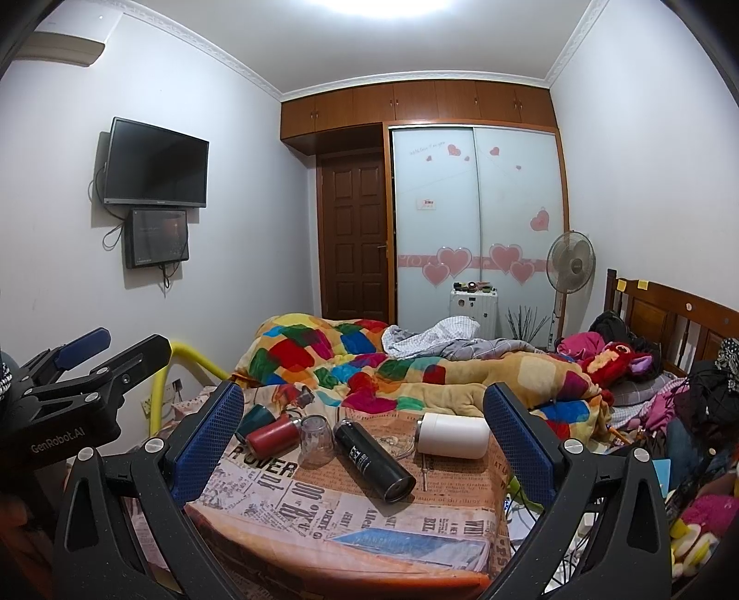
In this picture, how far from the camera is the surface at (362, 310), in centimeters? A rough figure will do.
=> 323 centimeters
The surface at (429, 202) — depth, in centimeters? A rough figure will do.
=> 222 centimeters
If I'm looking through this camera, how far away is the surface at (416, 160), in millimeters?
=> 2170 millimeters
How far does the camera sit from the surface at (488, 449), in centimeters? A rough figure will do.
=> 50 centimeters
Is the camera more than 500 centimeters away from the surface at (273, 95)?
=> No
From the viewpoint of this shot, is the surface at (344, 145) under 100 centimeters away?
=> No
